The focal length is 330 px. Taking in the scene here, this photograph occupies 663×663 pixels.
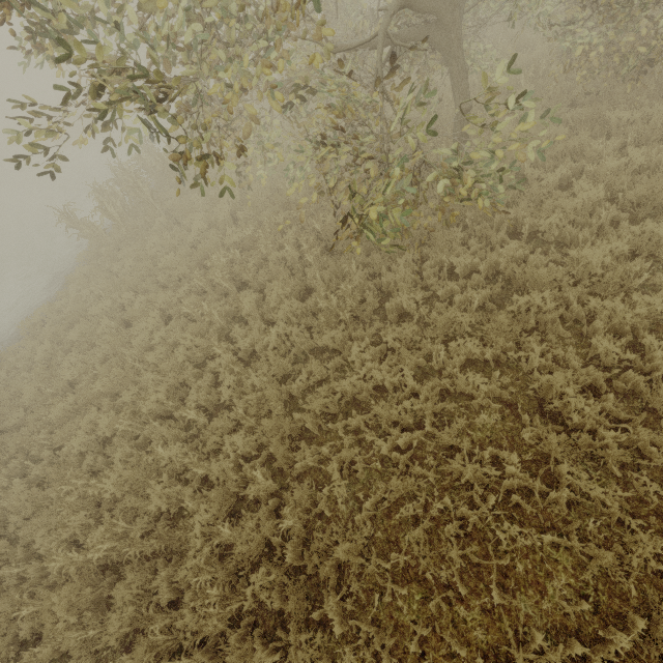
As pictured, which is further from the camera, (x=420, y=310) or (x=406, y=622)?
(x=420, y=310)

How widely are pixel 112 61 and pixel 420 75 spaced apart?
669cm

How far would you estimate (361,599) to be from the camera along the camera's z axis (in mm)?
4289

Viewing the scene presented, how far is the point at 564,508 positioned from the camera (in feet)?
12.6

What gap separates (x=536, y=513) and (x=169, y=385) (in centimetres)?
721

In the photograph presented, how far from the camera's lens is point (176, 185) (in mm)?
13422

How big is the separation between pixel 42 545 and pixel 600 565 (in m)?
8.75

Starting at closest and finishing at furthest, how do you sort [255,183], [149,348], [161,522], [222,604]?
[222,604]
[161,522]
[149,348]
[255,183]

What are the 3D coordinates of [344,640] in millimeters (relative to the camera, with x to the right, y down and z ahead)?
(161, 3844, 4121)

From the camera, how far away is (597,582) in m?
3.63

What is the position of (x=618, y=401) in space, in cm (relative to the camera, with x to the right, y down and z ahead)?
(389, 95, 448)

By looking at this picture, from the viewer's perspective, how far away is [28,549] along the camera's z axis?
6.61 metres

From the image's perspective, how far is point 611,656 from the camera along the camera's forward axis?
10.2ft

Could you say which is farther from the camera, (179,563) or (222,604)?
(179,563)

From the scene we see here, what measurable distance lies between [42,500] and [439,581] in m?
7.77

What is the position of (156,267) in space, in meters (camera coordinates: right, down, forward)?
(-5.62, -2.05, 10.68)

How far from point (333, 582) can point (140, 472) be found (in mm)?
3972

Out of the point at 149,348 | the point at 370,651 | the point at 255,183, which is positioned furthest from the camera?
the point at 255,183

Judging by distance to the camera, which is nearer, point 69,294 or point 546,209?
point 546,209

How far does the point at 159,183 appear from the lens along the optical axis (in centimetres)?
1434

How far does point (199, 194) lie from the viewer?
12477 mm

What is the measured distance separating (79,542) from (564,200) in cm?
1095
